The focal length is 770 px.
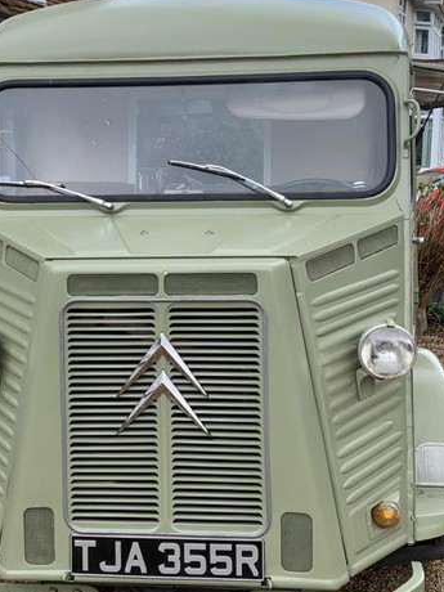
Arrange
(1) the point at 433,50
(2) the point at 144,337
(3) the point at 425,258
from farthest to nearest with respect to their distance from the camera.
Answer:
(1) the point at 433,50
(3) the point at 425,258
(2) the point at 144,337

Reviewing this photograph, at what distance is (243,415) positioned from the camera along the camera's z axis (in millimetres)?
2577

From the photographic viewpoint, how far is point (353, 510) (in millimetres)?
2715

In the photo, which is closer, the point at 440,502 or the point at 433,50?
the point at 440,502

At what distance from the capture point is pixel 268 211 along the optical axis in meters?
2.91

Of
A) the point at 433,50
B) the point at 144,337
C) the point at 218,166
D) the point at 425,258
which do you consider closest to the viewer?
the point at 144,337

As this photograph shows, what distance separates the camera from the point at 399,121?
309cm

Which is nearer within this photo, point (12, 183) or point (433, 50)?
point (12, 183)

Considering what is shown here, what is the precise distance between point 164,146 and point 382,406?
1.31m

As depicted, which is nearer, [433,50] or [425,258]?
[425,258]

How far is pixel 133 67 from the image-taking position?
3.08 m

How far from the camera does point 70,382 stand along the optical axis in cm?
259

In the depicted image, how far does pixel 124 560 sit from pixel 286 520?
1.85 feet

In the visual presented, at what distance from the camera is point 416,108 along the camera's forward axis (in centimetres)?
327

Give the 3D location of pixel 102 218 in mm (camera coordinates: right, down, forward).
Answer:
(-457, -297, 2917)

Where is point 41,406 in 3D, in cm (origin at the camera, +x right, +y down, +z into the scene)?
(-61, 37, 261)

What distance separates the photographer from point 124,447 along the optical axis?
261cm

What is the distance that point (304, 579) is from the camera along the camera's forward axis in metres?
2.64

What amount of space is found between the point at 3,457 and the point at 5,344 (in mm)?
399

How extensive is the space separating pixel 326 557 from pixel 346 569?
9cm

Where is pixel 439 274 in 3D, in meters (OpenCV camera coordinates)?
(2.19, -0.22, 7.95)

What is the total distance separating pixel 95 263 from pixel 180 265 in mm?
286

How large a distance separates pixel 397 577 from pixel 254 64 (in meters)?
2.44
